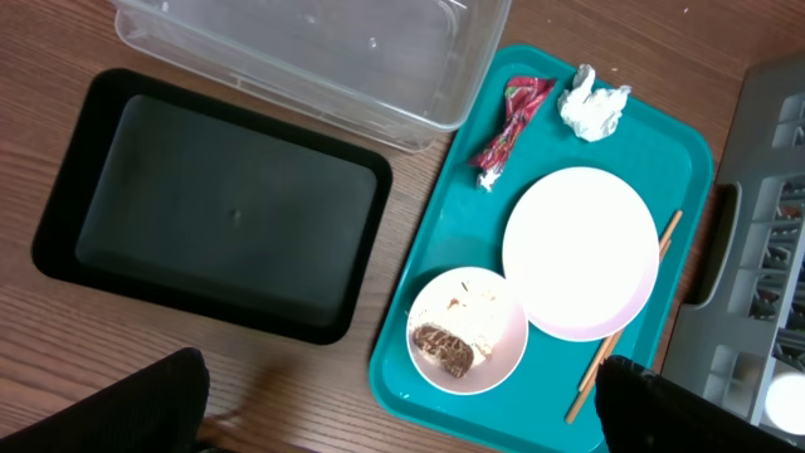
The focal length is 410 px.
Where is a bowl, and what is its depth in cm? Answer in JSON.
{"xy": [507, 325], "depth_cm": 41.0}
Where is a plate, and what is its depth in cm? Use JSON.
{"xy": [580, 239], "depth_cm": 45.4}
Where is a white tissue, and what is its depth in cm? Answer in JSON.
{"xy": [591, 108], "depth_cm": 42.9}
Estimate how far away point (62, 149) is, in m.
0.366
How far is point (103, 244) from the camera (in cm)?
37.1
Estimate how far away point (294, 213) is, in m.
0.403
